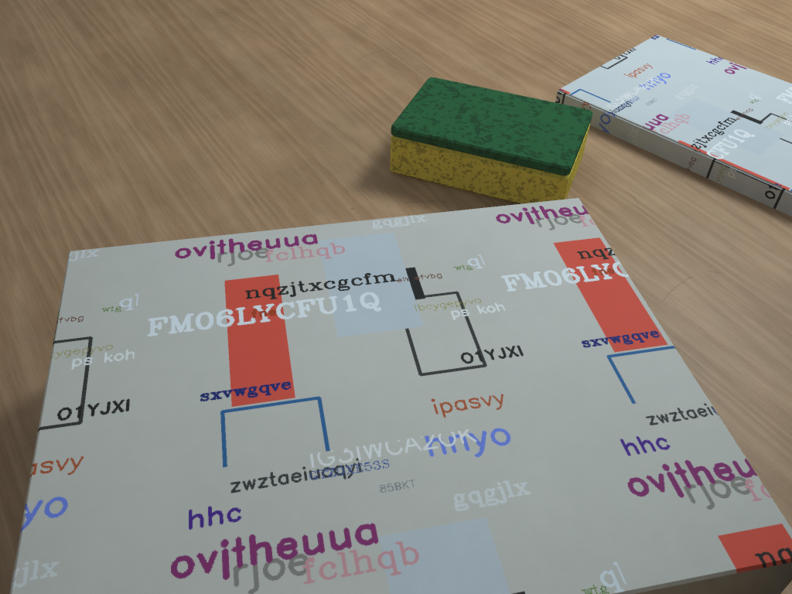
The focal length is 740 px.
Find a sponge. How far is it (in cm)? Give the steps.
Position in the image: (489, 141)
Opposite edges: (393, 123), (579, 161)
Span in the image = √((579 − 393)² + (161 − 123)²) = 190 px
True span ≈ 10.3 cm
Distance from the camera = focal length × true span / span in the image = 740 × 10.3 / 190 = 40.1 cm
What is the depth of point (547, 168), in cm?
38.9
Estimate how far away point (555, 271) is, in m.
0.278
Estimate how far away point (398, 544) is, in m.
0.197
